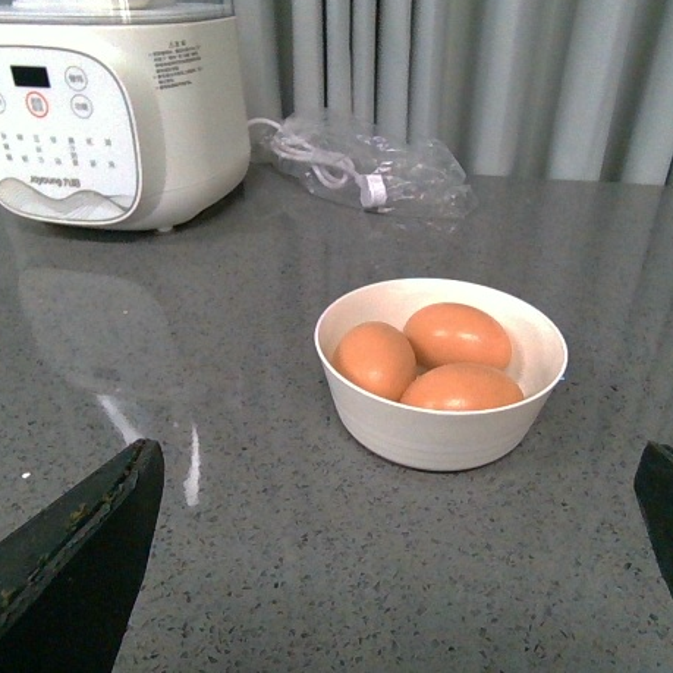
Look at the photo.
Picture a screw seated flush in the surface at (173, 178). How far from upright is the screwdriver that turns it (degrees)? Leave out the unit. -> 87
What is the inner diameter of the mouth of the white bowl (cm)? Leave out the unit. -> 10.8
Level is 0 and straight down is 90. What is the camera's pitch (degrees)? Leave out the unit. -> 32
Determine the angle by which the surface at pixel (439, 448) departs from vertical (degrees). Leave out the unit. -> 14
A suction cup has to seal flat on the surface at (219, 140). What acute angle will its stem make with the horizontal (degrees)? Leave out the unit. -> 1
